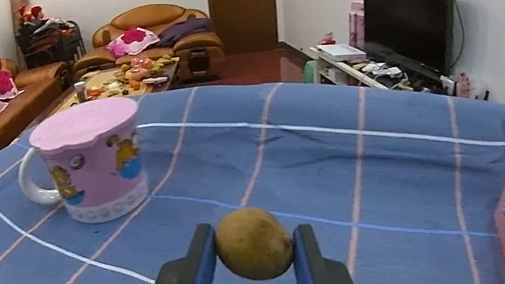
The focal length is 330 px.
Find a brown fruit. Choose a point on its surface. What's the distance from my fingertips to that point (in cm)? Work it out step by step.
Where the fingertips would meet: pixel (251, 237), depth ≈ 13.1 cm
Brown fruit: pixel (255, 244), depth ≈ 10.8 cm
Forward = object depth - fingertip depth = 10.8 - 13.1 = -2.3 cm
Right of the fingertips ≈ 0.1 cm
Down from the fingertips ≈ -0.4 cm
Straight-line distance = √(forward² + right² + down²) = √((-2.3)² + 0.1² + (-0.4)²) = 2.3 cm
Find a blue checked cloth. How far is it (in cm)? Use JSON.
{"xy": [316, 161], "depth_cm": 28.9}
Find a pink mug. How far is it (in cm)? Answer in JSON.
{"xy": [91, 172], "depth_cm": 23.8}
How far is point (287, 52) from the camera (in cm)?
421.7
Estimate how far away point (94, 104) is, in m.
0.29
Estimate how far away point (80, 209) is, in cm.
25.2
